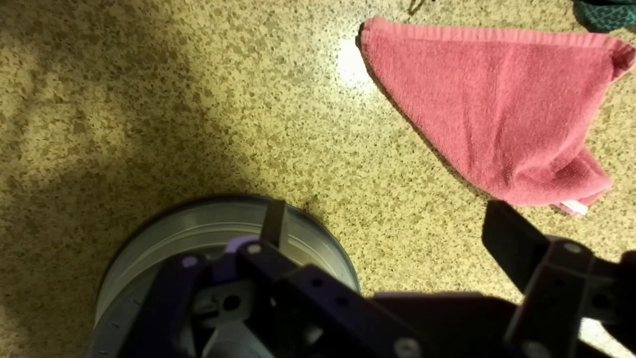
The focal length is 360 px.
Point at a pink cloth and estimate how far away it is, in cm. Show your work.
Pixel: (498, 90)
Edge pixels: (487, 191), (499, 29)
Apparent size = √((499 - 487)² + (191 - 29)²) = 162 px
True size ≈ 15.6 cm
Distance = focal length · true size / apparent size = 360 · 15.6 / 162 = 34.7 cm
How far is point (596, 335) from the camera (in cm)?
43.4
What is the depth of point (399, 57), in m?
0.334
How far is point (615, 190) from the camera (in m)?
0.402
